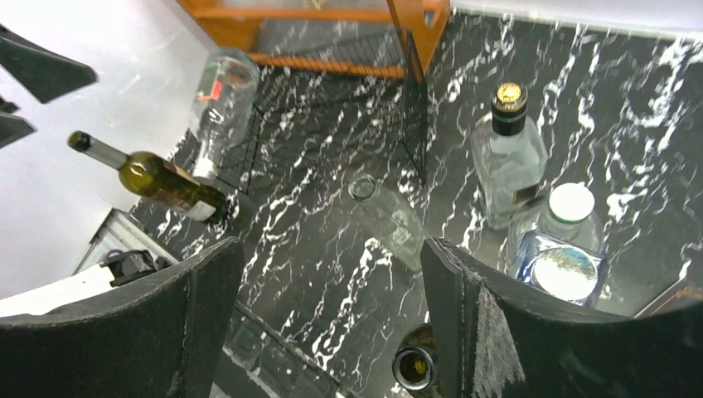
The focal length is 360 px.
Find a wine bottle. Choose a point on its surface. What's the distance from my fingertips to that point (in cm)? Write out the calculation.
Where the fingertips would meet: at (333, 245), depth ≈ 14.9 cm
Wine bottle: at (152, 177), depth ≈ 57.9 cm
Ahead = object depth − fingertip depth = 57.9 − 14.9 = 43.0 cm
Right of the fingertips ≈ -31.5 cm
Down from the fingertips ≈ -5.8 cm
Total distance = √(ahead² + right² + down²) = √(43.0² + (-31.5)² + (-5.8)²) = 53.6 cm
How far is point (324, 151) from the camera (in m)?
0.702
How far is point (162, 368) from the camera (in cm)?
8.5
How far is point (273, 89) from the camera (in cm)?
81.7
